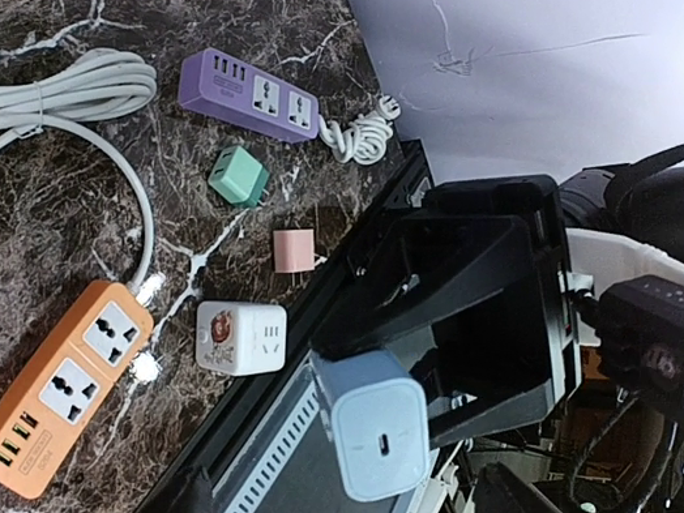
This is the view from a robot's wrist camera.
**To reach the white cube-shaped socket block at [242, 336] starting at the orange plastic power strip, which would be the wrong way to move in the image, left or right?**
left

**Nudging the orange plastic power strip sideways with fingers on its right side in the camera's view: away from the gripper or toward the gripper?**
away from the gripper

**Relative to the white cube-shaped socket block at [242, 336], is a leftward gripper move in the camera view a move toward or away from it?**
toward

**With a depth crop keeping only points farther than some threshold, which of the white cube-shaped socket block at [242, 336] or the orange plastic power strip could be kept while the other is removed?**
the white cube-shaped socket block

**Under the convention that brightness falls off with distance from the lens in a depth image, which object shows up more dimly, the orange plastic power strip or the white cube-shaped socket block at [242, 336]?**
the white cube-shaped socket block

